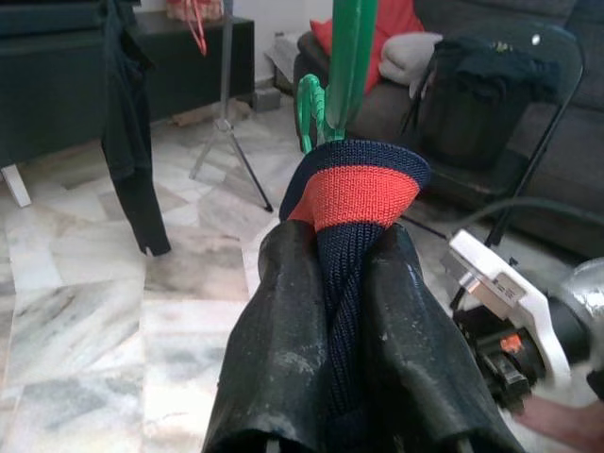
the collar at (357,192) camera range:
0.076 metres.
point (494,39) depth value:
0.938 metres.
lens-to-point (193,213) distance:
1.434 metres.
